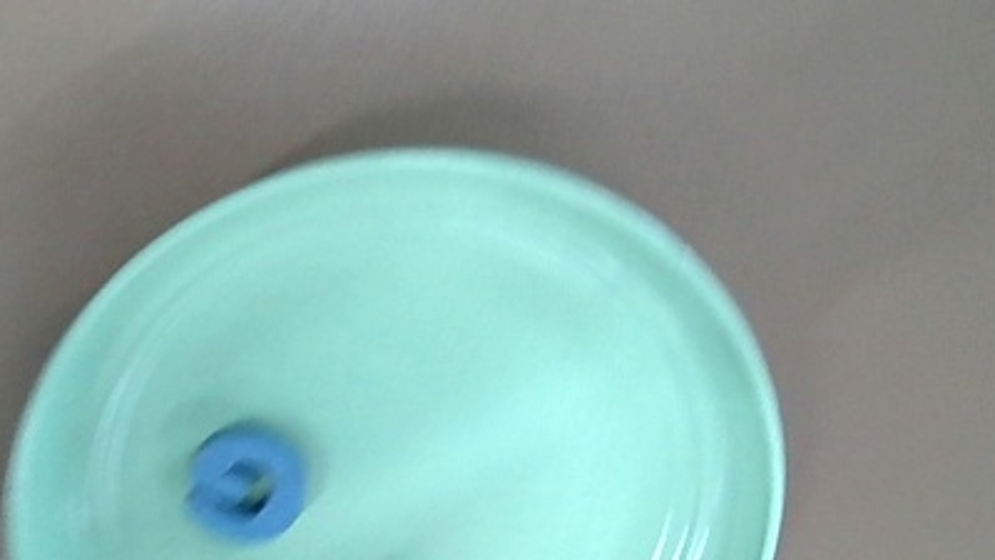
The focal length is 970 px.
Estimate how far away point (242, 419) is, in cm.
25.0
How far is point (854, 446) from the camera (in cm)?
27.1
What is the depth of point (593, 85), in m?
0.228
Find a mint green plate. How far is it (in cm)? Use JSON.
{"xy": [518, 392], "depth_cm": 25.1}
